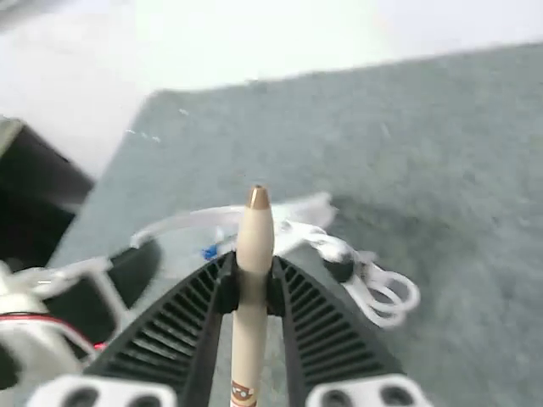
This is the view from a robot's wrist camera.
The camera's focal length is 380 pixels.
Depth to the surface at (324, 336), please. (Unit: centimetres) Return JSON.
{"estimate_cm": 9.5}
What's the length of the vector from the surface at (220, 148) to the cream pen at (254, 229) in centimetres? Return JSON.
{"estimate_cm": 56.2}
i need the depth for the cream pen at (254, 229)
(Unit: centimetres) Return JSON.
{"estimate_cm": 11.8}
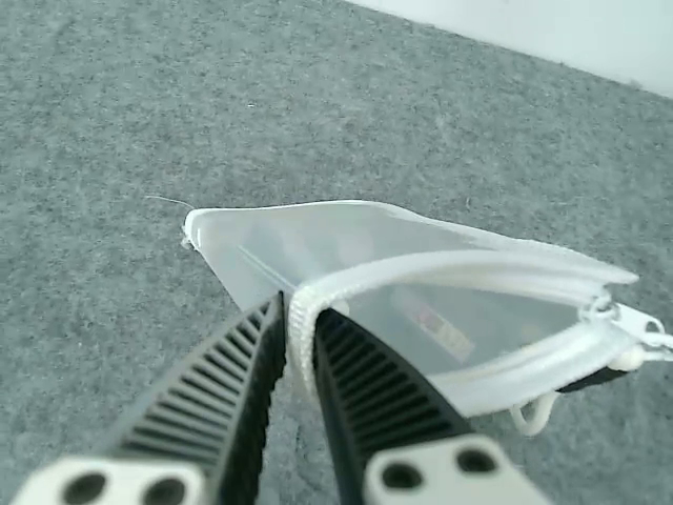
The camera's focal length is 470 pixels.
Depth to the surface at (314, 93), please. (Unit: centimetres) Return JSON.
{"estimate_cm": 42.0}
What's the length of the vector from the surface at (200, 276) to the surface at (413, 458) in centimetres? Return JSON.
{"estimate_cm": 26.9}
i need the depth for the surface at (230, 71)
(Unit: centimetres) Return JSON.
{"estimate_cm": 41.6}
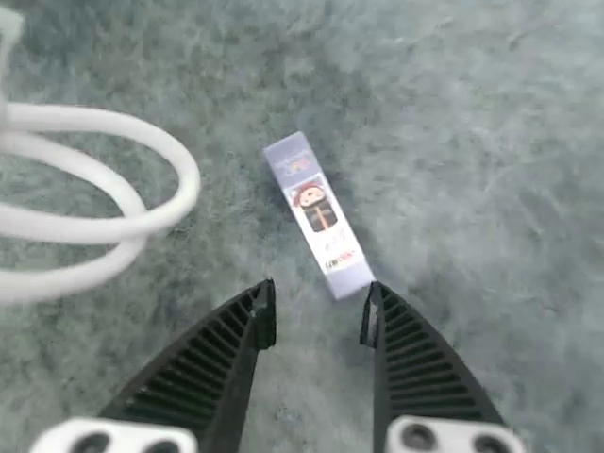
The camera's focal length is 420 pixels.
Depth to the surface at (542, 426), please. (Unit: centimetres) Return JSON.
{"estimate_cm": 15.4}
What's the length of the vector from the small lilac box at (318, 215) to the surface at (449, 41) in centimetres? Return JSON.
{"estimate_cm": 9.3}
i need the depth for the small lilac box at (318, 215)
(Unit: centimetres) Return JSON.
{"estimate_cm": 15.1}
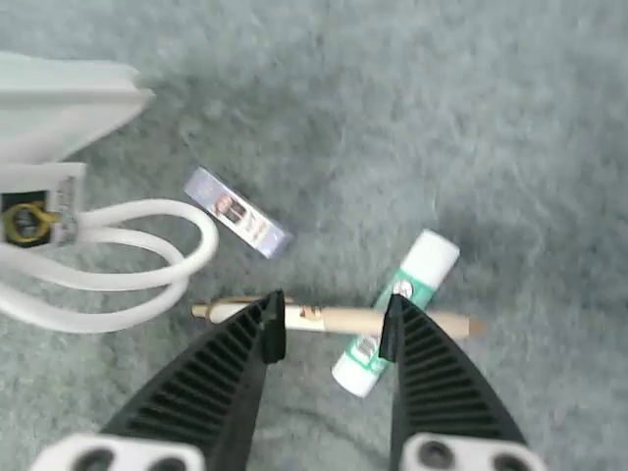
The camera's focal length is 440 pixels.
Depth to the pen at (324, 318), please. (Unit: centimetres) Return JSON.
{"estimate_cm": 20.2}
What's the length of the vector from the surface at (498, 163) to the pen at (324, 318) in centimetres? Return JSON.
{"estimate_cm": 11.2}
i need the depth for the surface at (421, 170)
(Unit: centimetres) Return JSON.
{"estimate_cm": 22.2}
